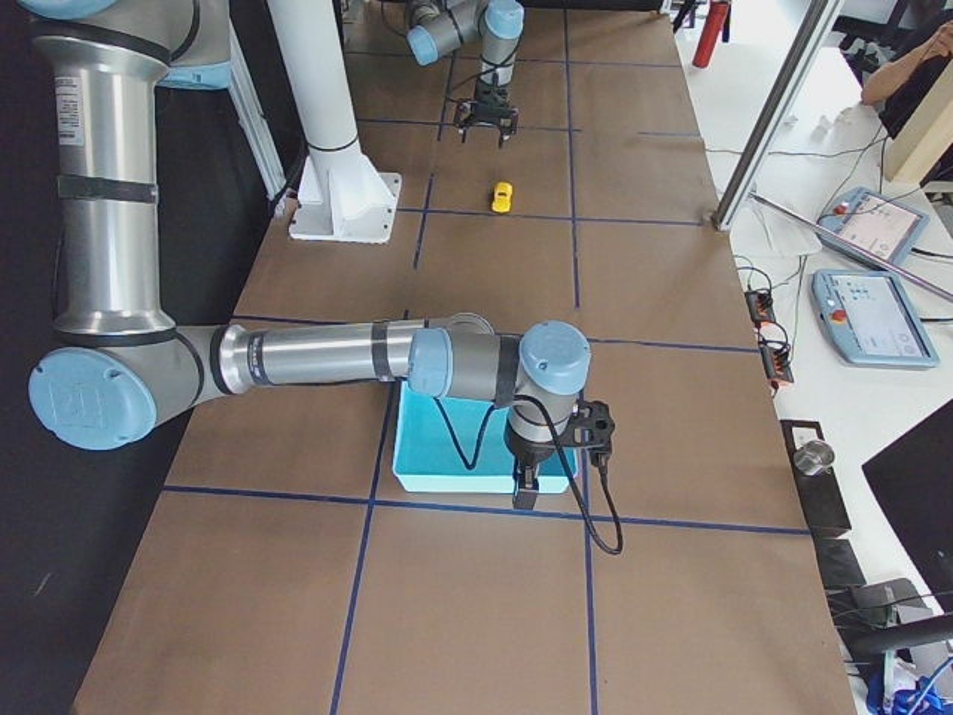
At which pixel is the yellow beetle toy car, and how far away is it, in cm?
(502, 198), 147.0 cm
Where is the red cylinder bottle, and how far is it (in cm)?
(709, 36), 202.3 cm
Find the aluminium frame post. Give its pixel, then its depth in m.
(818, 23), 1.018 m
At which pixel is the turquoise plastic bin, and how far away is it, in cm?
(442, 446), 107.3 cm
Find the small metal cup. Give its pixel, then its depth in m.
(813, 456), 1.087 m
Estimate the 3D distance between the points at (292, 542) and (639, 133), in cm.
148.6
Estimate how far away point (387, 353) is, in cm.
71.1
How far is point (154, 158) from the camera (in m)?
0.585
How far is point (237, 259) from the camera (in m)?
1.496
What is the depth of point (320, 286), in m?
1.328
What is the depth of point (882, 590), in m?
1.022
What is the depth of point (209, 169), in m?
1.288
